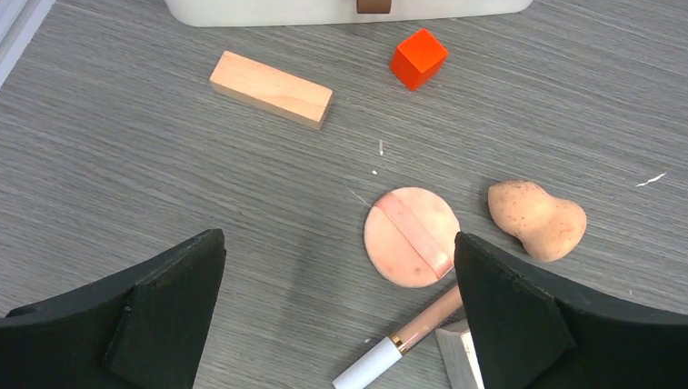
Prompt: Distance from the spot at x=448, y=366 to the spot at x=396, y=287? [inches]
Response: 2.0 inches.

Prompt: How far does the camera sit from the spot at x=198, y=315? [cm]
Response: 12.5 centimetres.

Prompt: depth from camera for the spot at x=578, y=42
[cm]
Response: 29.0 centimetres.

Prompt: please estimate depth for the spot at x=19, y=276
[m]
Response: 0.221 metres.

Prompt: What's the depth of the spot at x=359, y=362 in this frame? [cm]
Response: 21.5 centimetres.

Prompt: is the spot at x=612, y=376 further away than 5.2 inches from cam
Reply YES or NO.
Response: NO.

